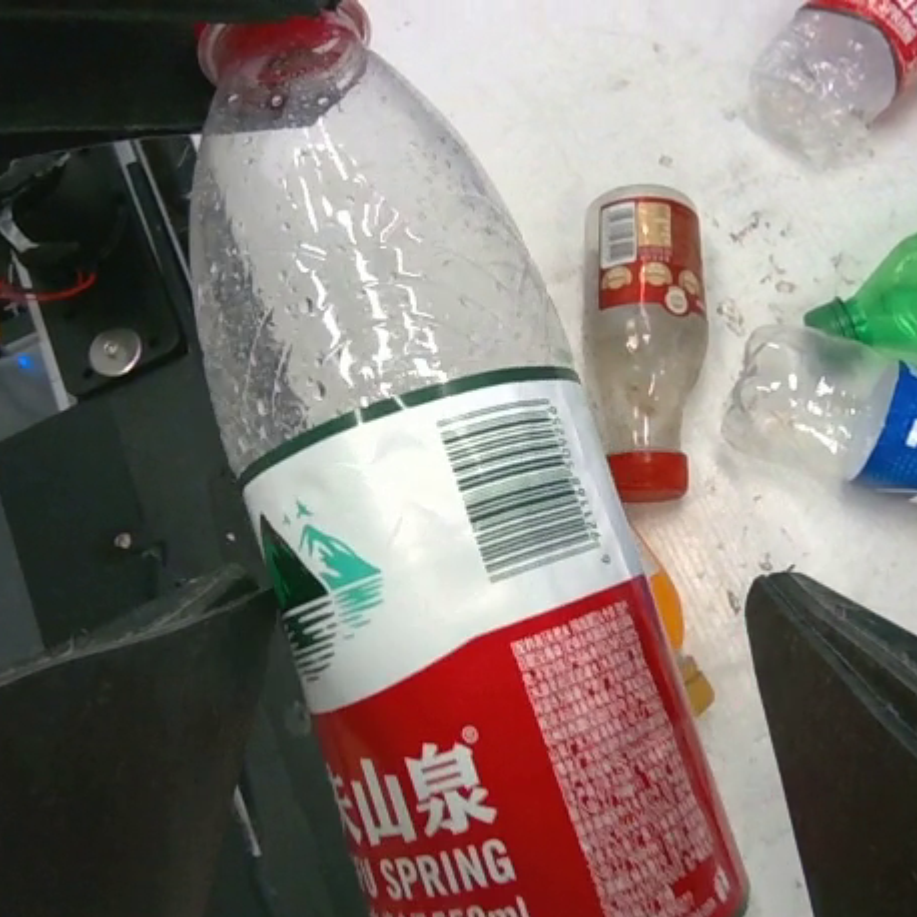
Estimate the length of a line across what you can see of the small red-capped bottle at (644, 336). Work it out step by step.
Physical size ~ 14.9 cm
Edges: (644, 187), (644, 501)
Size in pixels = 501 - 187 = 314 px
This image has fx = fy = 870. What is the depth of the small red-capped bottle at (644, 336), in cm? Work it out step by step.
Distance = focal length * physical size / size in pixels = 870 * 14.9 / 314 = 41.3 cm
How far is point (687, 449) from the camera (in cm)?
43.1
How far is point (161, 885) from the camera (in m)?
0.11
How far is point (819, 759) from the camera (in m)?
0.12
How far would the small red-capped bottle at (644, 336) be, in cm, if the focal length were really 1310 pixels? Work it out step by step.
Distance = focal length * physical size / size in pixels = 1310 * 14.9 / 314 = 62.2 cm
